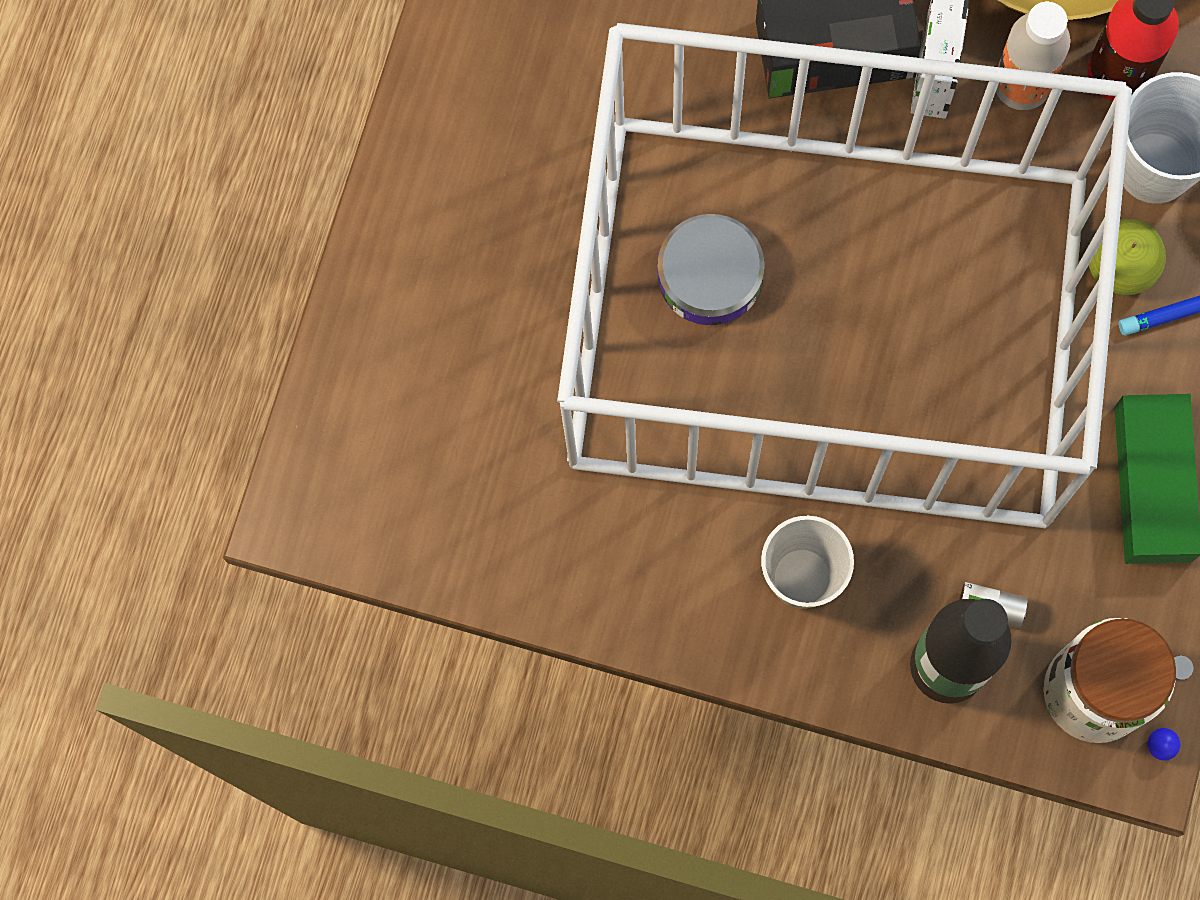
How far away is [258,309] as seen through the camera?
9.808 feet

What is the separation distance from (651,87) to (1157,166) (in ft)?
1.364

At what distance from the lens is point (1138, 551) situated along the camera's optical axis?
1.974m

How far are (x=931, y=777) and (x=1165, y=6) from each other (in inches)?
45.17

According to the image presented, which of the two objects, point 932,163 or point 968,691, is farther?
point 932,163

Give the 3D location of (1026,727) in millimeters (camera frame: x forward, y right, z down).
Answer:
(1984, 330, 215)

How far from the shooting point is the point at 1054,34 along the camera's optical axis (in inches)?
77.29

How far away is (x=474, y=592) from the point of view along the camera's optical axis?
79.35 inches

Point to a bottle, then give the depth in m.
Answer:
[961,650], 1.823 m

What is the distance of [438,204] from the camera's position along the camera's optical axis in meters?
2.085

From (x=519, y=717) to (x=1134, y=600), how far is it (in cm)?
103.0

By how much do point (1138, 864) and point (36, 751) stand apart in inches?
48.65

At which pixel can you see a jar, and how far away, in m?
(1110, 680), 1.861 m

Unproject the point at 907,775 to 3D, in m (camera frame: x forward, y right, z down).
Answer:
(2.857, 0.343, 0.363)

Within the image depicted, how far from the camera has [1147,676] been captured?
1.861 metres

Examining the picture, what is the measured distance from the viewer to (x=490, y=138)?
2097 millimetres

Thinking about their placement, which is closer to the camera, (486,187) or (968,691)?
(968,691)

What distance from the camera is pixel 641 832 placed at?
9.348 feet
